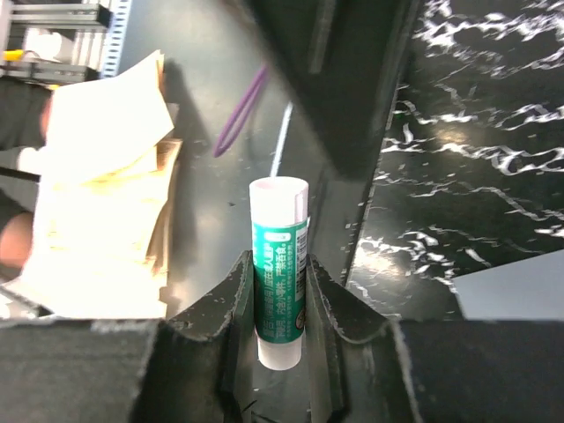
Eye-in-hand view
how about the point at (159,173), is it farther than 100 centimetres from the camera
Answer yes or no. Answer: no
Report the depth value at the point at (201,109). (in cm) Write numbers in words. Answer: fifty-two centimetres
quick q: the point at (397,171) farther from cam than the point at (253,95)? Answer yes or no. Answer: no
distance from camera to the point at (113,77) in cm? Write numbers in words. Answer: fifty-five centimetres
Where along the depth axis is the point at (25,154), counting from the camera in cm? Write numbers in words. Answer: seventy-two centimetres
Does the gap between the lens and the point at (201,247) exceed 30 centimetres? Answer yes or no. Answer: yes
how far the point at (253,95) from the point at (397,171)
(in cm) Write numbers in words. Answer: twenty-three centimetres
